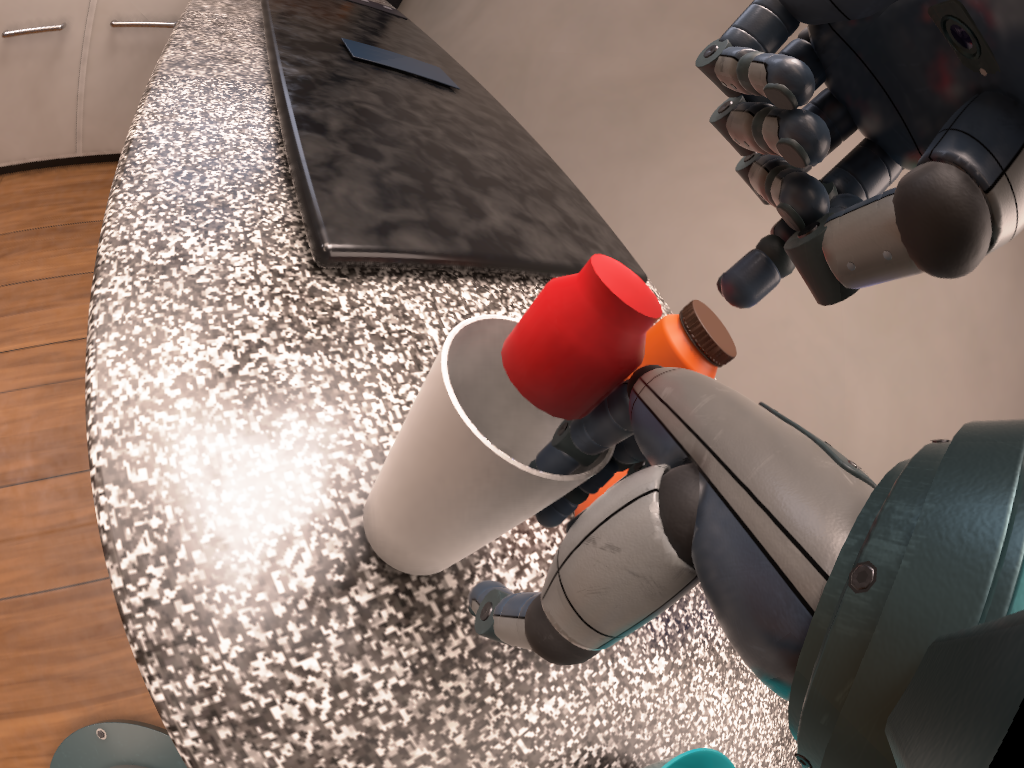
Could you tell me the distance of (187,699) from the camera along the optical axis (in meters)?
0.118

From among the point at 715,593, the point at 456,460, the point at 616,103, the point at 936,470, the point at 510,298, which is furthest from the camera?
the point at 616,103

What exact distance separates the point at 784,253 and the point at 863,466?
3.180 feet

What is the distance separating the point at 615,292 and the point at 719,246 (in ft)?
3.194

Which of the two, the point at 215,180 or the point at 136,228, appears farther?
the point at 215,180

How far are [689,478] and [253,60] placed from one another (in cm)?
76.9

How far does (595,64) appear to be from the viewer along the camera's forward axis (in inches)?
40.44

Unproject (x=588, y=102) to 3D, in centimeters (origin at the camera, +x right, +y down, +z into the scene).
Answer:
(23.2, -85.4, 107.6)

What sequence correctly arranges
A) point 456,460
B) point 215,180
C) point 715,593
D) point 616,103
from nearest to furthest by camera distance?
point 715,593
point 456,460
point 215,180
point 616,103

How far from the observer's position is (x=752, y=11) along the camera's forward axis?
7.2cm

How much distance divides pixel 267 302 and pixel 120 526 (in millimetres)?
183

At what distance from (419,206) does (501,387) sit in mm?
272

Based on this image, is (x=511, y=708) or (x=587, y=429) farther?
(x=511, y=708)

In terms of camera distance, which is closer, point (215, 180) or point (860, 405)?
point (215, 180)

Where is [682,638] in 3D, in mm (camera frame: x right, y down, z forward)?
(154, 230, 314)

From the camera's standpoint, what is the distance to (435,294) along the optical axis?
37.6 centimetres

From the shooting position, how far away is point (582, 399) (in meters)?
0.132

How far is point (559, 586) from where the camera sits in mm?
87

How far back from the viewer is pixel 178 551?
15.7 centimetres

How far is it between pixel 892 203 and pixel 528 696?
0.293m

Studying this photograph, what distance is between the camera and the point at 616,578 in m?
0.077

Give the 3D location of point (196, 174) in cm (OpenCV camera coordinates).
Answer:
(-28.9, -19.2, 28.0)

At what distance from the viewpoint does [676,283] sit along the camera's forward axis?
100.5 centimetres
